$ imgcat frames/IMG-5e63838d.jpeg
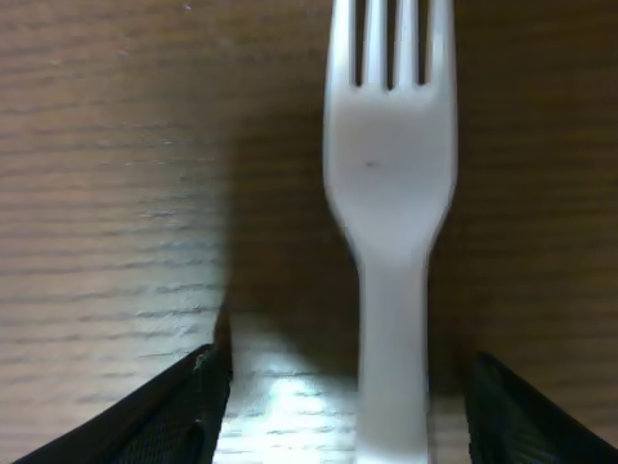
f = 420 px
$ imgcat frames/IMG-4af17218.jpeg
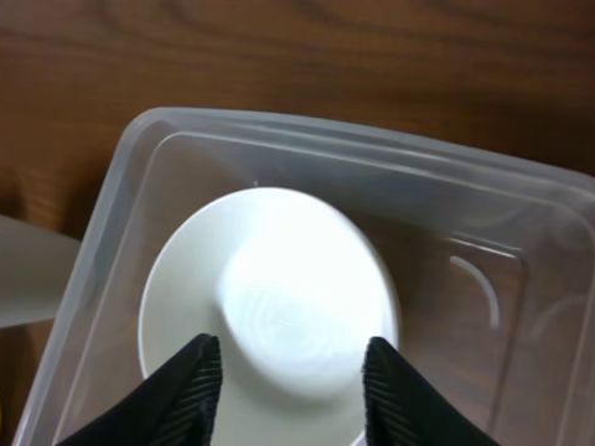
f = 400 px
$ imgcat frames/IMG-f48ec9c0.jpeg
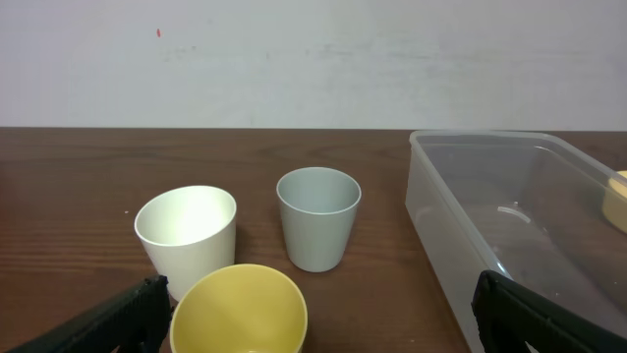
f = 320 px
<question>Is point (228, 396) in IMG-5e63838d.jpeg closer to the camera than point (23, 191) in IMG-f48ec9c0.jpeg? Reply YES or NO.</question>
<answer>YES</answer>
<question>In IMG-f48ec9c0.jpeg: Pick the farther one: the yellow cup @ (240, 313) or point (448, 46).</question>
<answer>point (448, 46)</answer>
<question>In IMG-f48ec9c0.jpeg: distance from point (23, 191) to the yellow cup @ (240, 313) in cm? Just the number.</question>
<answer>38.3</answer>
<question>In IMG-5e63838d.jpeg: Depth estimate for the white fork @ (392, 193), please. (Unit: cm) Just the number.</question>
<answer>8.4</answer>
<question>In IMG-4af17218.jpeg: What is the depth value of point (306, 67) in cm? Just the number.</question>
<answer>25.9</answer>
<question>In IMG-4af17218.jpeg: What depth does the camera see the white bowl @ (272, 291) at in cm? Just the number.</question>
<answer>20.9</answer>
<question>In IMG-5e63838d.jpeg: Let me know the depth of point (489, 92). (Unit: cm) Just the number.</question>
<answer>8.3</answer>
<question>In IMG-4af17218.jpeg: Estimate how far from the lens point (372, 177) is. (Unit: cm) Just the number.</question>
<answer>15.4</answer>
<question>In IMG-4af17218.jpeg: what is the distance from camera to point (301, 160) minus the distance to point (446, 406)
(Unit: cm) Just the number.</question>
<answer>9.1</answer>
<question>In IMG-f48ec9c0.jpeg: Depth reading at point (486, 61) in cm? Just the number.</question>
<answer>54.6</answer>
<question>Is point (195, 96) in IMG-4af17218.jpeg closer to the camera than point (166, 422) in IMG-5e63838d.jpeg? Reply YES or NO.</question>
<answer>NO</answer>
